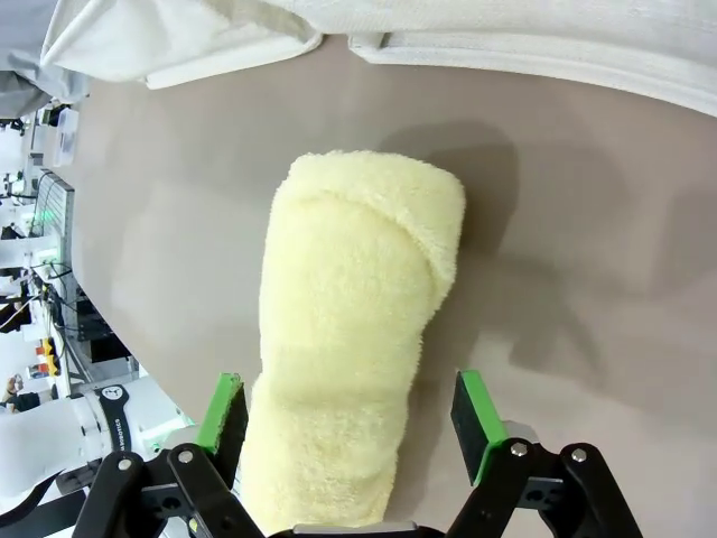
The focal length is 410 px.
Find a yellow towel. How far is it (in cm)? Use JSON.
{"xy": [352, 336], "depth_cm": 14.9}
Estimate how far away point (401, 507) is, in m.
0.214
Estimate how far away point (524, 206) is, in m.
0.162
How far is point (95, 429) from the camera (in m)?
0.504
